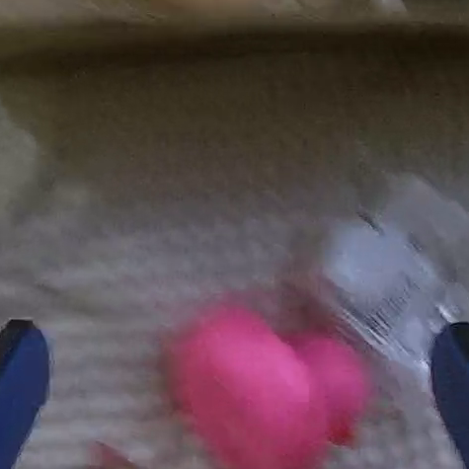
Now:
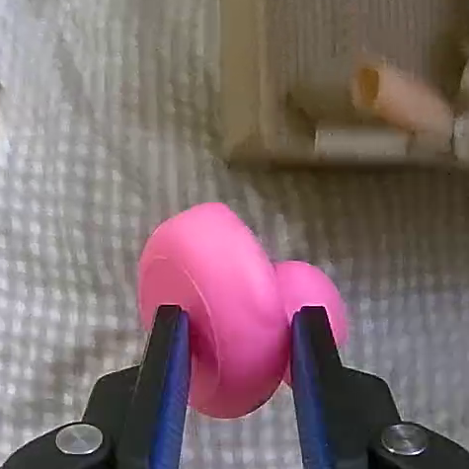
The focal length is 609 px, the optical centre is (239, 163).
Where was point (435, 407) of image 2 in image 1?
hidden
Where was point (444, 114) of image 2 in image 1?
out of view
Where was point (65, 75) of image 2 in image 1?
out of view
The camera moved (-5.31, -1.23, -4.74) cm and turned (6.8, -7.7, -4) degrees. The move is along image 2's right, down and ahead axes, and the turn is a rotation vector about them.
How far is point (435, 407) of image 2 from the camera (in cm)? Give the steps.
Same point in image 1: hidden, so can't triangulate
Depth by eye ≈ 19.8 cm
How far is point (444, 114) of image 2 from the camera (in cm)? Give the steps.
Same point in image 1: out of view, so can't triangulate
Depth by eye ≈ 23.6 cm
